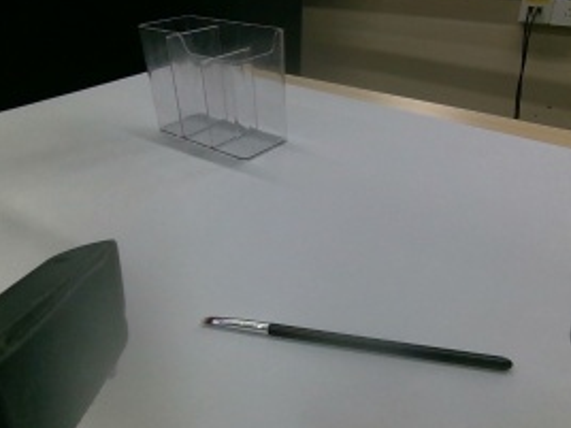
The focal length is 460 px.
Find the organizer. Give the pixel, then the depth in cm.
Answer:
(214, 84), 38.9 cm

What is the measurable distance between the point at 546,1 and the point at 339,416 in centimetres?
143.0

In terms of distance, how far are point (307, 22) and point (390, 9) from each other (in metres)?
0.340

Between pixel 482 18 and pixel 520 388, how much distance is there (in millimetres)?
1438

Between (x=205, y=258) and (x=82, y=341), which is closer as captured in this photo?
(x=82, y=341)

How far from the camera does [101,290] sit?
81 millimetres

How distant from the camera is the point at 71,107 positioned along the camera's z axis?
0.552 metres

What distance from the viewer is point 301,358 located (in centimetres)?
22.1

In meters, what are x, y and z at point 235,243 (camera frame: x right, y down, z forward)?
(-0.032, 0.020, 0.304)

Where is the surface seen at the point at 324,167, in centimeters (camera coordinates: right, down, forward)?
(3.4, -4.0, 39.3)

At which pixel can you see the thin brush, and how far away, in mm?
(356,343), 225 mm

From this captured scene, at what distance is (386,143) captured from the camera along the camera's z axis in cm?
43.0

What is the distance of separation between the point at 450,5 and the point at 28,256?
1.460 meters

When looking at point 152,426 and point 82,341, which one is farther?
point 152,426

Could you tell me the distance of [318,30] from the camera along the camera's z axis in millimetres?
1727

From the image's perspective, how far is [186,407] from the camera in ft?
0.661

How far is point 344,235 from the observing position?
0.307m

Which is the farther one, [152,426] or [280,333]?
[280,333]

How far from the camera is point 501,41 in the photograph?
1369mm
